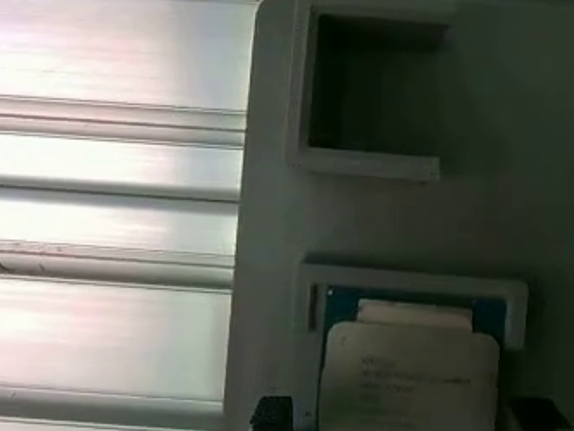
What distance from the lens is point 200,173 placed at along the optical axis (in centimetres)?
19.1

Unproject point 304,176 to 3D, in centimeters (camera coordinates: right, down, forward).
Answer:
(0.5, -1.0, 18.1)

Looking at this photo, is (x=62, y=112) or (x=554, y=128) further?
(x=62, y=112)

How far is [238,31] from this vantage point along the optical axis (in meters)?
0.184

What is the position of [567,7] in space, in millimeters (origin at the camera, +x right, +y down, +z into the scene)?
(76, -57, 176)

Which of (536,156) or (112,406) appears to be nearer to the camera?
(536,156)

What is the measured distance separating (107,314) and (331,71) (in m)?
0.091

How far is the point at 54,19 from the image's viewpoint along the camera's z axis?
191 millimetres

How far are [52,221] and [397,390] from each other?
0.342 ft

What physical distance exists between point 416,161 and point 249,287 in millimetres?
65

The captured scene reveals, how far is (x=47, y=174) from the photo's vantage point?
196mm

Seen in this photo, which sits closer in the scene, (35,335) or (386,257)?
(386,257)

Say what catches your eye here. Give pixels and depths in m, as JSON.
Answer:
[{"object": "cpu", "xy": [409, 400], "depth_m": 0.169}]

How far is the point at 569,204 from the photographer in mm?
174

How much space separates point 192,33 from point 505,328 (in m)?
0.113

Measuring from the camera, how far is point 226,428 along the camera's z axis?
190mm

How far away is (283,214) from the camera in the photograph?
0.598 feet

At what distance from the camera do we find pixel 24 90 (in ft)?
0.635
